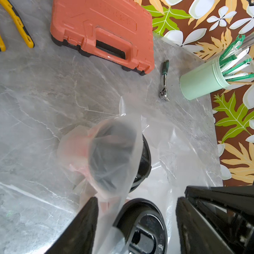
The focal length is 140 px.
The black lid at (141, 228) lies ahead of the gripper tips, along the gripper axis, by 3.9 cm.
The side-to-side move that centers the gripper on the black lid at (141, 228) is 0.5 cm to the right.
